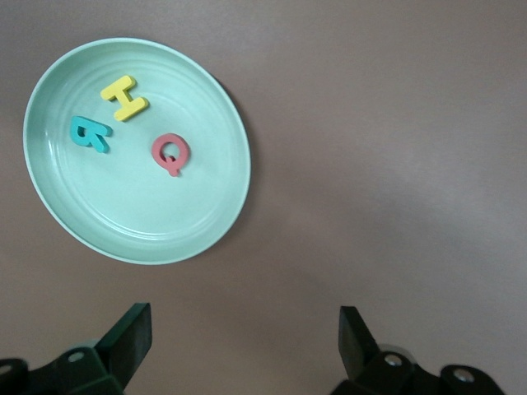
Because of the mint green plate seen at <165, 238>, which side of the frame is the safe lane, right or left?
right

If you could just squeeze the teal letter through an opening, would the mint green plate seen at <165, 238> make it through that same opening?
no

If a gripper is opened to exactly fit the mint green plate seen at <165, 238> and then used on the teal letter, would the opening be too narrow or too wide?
too wide

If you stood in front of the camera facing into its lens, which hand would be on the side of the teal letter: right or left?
right

